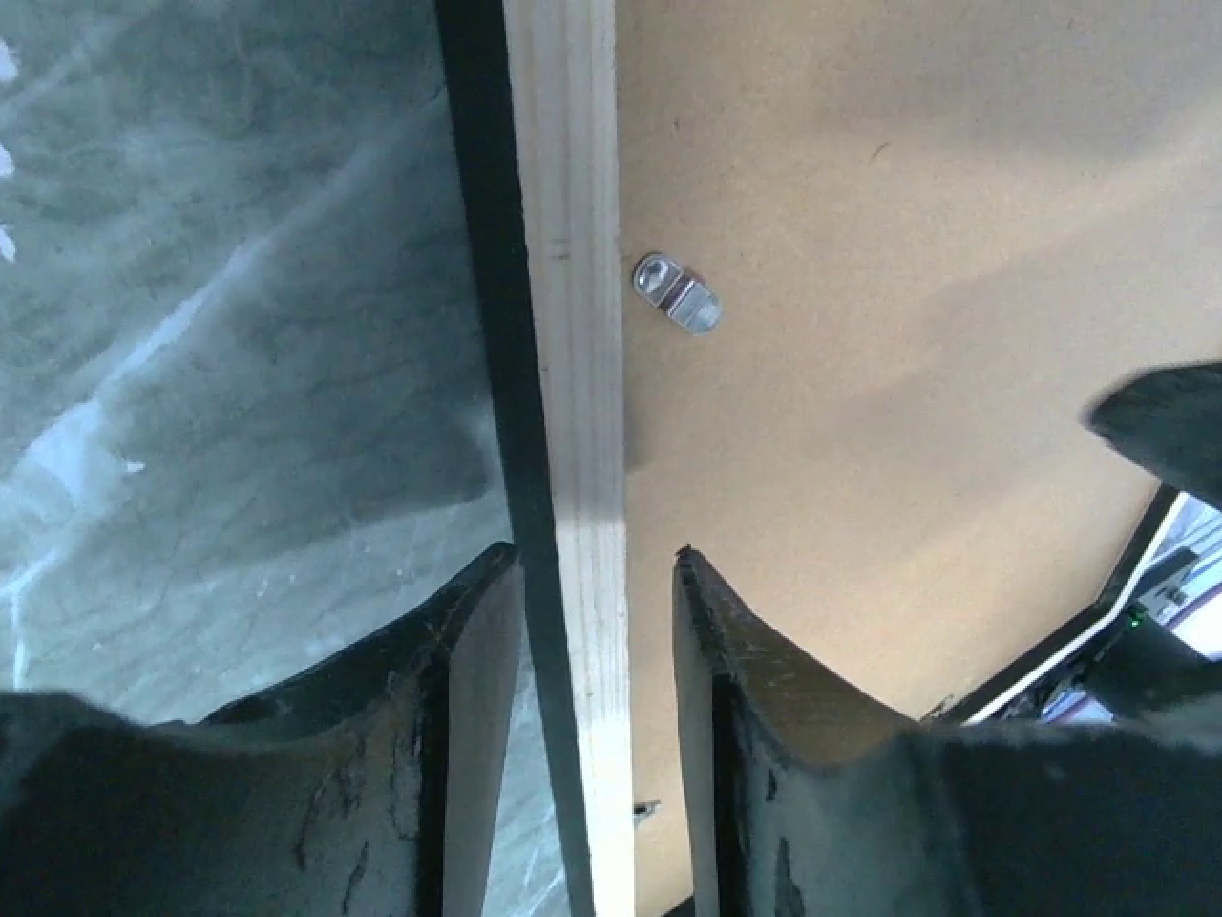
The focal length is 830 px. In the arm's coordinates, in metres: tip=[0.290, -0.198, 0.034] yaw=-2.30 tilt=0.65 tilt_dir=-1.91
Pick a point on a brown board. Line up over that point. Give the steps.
Brown board: pixel (978, 191)
Where the gripper would land: (561, 523)
Error right in the picture ≈ 0.112 m
Error up in the picture ≈ 0.041 m
Picture right, in the arm's axes = (cos(yaw), sin(yaw)) = (cos(-2.30), sin(-2.30)) = (-0.666, -0.746)
Picture up, in the arm's axes = (-sin(yaw), cos(yaw)) = (0.746, -0.666)
Move = error right × picture right + error up × picture up = 0.112 × (-0.666, -0.746) + 0.041 × (0.746, -0.666) = (-0.044, -0.111) m
Goal = tip + move = (0.290, -0.198) + (-0.044, -0.111) = (0.246, -0.309) m
Distance to move = √((-0.044)² + (-0.111)²) = 0.119 m
Lined up before moving (within 0.02 m)? 0.119 ≥ 0.02, so no
